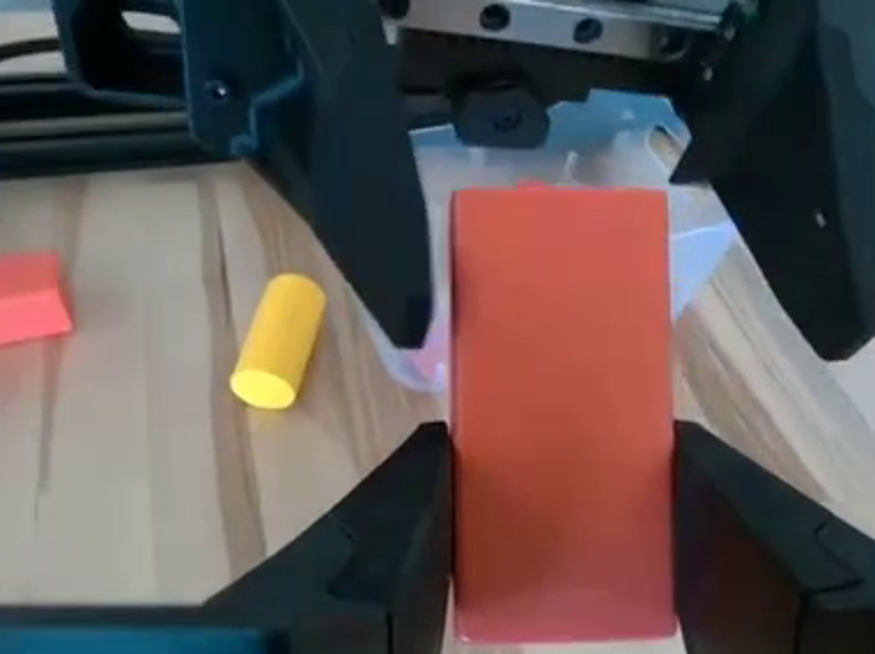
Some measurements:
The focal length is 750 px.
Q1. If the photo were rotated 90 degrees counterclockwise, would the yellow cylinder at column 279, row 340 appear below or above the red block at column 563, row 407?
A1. below

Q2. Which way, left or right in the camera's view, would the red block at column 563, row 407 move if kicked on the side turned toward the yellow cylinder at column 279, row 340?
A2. right

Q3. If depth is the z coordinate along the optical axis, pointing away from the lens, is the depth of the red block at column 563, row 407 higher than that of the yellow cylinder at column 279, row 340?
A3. no

